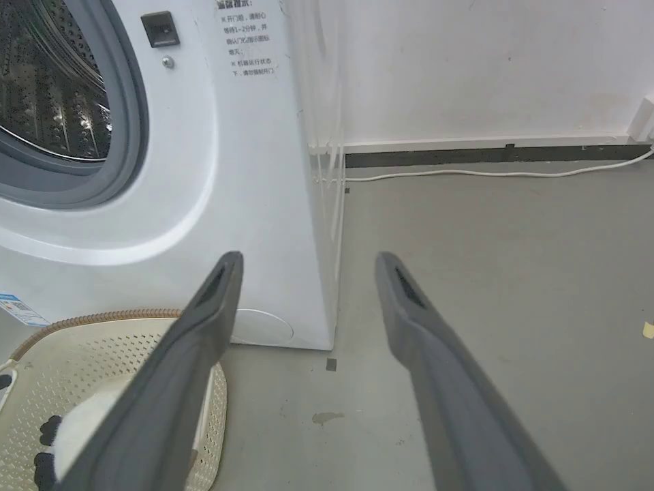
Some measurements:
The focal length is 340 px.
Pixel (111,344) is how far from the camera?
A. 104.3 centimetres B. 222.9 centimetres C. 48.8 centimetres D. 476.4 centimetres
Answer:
C
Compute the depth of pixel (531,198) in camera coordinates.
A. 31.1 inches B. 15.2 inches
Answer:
A
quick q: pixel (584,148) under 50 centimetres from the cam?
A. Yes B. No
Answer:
B
